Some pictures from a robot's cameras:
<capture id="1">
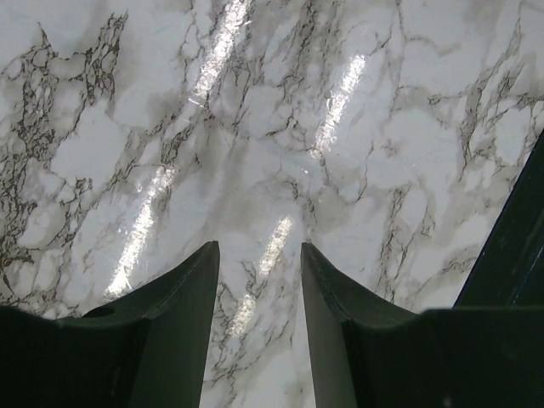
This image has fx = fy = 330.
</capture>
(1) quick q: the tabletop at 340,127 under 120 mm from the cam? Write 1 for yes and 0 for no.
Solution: 0
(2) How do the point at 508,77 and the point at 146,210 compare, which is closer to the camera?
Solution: The point at 146,210.
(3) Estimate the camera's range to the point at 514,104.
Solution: 318 mm.
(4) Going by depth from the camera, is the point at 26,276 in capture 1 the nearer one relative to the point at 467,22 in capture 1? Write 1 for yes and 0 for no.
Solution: 1
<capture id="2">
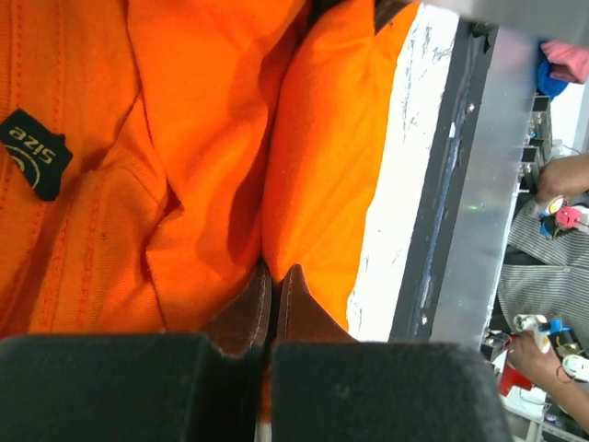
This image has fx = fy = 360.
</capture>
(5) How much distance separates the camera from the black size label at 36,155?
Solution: 96 mm.
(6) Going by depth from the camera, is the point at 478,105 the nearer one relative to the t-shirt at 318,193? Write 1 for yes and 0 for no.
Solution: 0
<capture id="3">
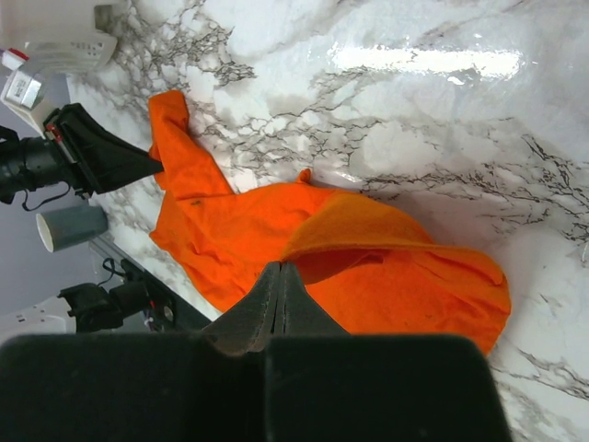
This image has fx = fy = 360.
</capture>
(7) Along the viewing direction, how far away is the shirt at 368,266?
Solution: 320 mm.
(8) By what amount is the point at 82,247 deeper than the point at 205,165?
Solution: 434 mm.
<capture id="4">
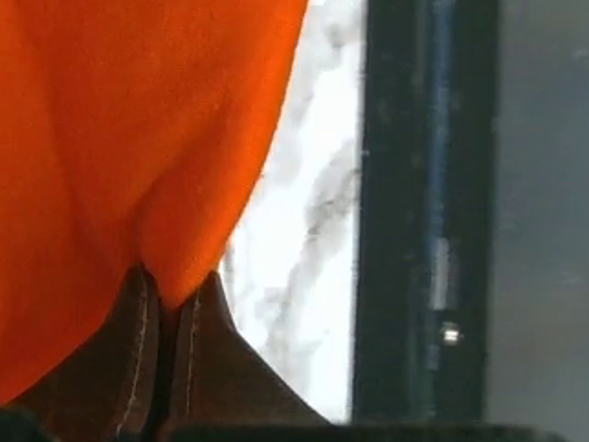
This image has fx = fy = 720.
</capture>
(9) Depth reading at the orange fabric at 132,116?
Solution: 130 mm.
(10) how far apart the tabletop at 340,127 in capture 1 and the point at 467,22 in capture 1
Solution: 154 mm.
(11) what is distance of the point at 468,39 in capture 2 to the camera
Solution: 369 mm.
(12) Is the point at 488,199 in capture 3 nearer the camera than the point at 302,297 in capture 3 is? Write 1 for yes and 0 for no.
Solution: 0
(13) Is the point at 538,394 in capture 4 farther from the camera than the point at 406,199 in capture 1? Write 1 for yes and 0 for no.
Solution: 1
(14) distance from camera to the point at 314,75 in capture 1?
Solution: 273 mm.
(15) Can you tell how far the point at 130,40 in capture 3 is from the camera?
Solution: 515 mm.
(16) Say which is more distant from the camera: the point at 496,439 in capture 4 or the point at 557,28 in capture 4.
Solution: The point at 557,28 in capture 4.
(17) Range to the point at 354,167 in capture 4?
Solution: 309 mm.
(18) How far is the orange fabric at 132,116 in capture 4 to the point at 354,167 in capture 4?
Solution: 187 mm.
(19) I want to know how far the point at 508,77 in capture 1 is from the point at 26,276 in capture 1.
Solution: 449 mm.
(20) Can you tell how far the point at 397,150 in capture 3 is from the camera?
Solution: 294 mm.
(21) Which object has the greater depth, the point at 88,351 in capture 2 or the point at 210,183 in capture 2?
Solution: The point at 210,183 in capture 2.
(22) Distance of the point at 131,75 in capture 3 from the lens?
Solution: 540 mm.
